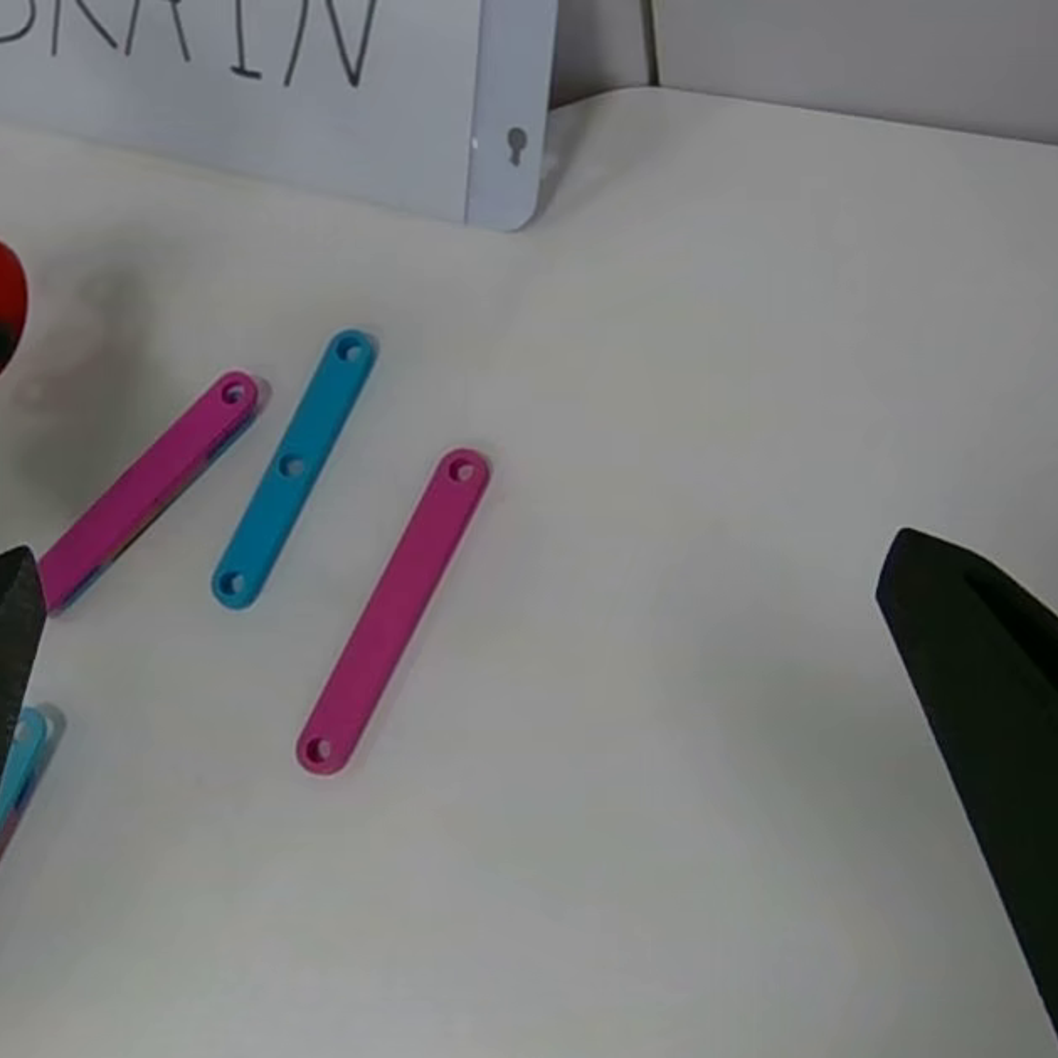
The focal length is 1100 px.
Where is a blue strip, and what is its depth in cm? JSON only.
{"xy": [350, 355], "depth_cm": 43.4}
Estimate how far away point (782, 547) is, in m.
0.36
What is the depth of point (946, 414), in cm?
35.8
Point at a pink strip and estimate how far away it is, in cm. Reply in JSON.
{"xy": [433, 532], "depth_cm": 39.7}
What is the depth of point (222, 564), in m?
0.42
